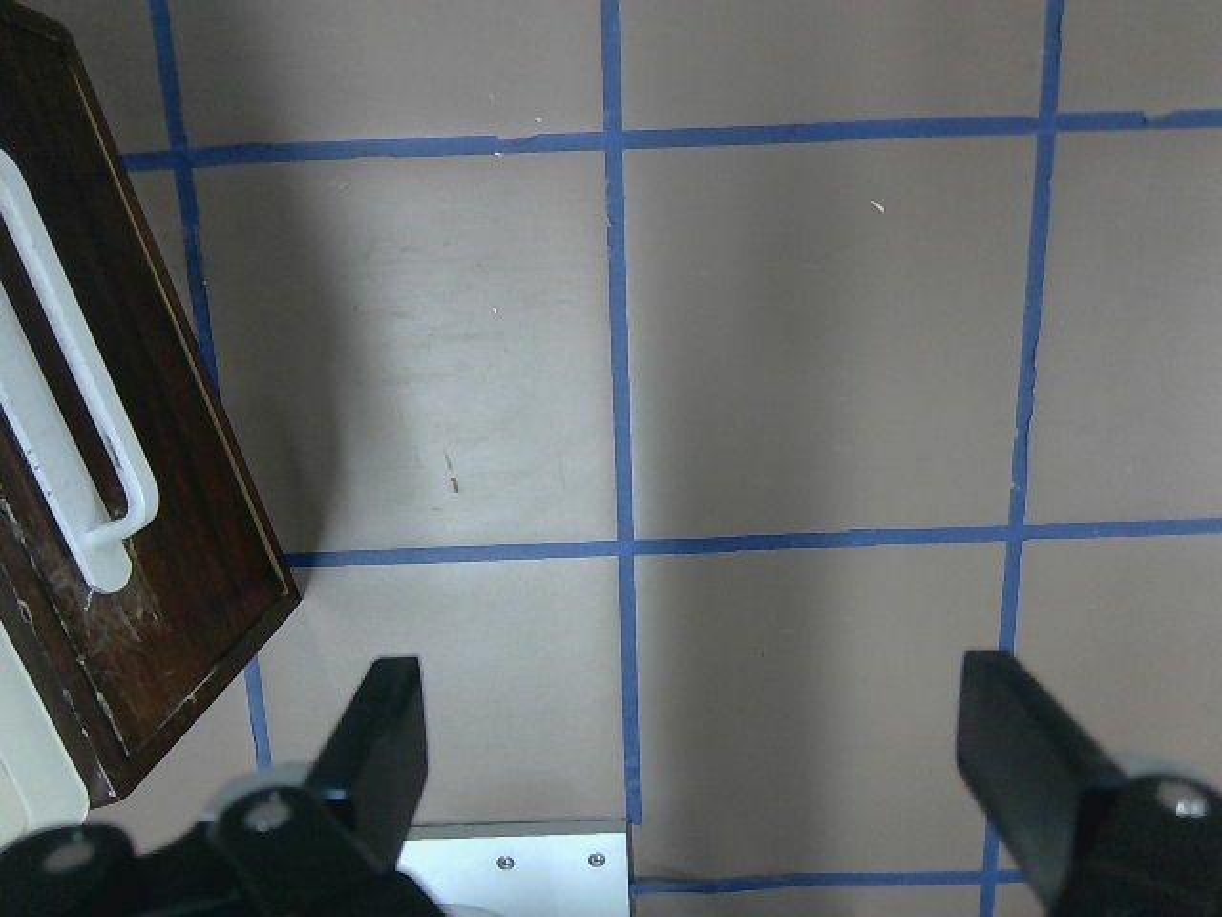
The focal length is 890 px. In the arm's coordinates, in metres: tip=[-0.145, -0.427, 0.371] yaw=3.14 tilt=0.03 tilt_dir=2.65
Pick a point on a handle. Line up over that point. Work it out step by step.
Handle: pixel (96, 535)
Going straight down, the gripper lands at: (645, 384)
Offset right in the picture: about -0.225 m
Offset up in the picture: about -0.032 m
Picture right, in the arm's axes = (cos(yaw), sin(yaw)) = (cos(3.14), sin(3.14)) = (-1.000, 0.002)
Picture up, in the arm's axes = (-sin(yaw), cos(yaw)) = (-0.002, -1.000)
Move = offset right * picture right + offset up * picture up = -0.225 * (-1.000, 0.002) + (-0.032) * (-0.002, -1.000) = (0.225, 0.032) m
New position = tip + move = (-0.145, -0.427) + (0.225, 0.032) = (0.080, -0.395) m
Length of the move = sqrt(0.225^2 + 0.032^2) = 0.227 m
Lined up before the move (within 0.02 m)? 0.227 >= 0.02, so no
